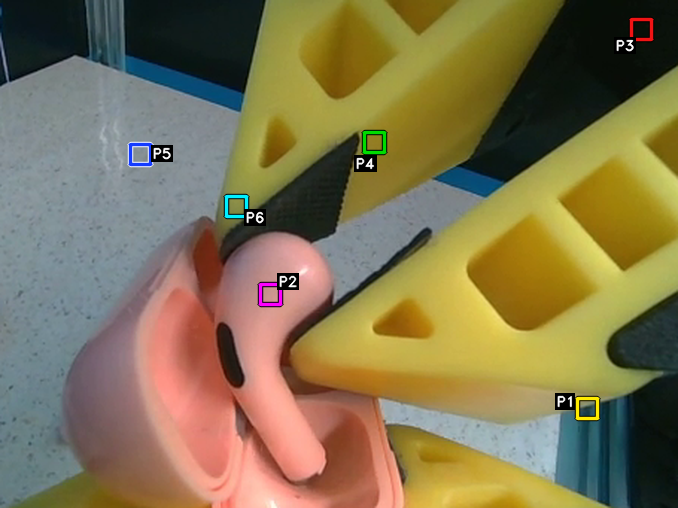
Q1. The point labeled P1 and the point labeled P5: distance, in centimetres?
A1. 50.2 cm

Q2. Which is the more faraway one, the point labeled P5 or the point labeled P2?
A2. The point labeled P5

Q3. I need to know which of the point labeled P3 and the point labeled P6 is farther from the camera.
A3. The point labeled P3

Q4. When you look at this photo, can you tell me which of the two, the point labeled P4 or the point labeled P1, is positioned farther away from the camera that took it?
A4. The point labeled P1

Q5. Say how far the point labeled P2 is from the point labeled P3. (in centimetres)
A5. 8.1 cm

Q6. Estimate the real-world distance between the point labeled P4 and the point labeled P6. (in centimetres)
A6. 2.0 cm

